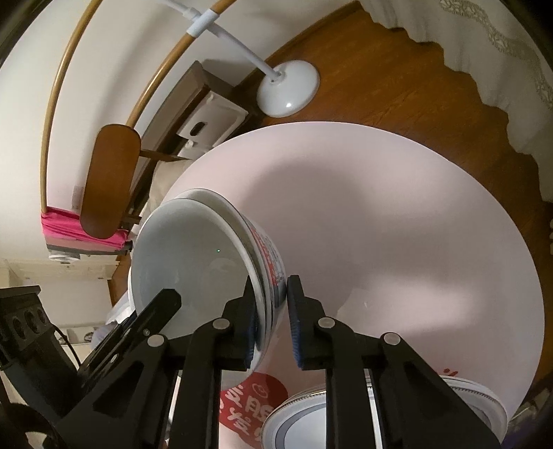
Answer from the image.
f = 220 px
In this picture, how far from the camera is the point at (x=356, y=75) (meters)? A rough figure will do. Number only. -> 0.85
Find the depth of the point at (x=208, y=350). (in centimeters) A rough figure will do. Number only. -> 6
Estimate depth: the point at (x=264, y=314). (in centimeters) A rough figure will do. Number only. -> 10
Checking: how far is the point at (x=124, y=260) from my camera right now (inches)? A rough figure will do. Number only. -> 96
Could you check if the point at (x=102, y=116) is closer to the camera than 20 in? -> No
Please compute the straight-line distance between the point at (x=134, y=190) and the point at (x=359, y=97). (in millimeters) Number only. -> 1357
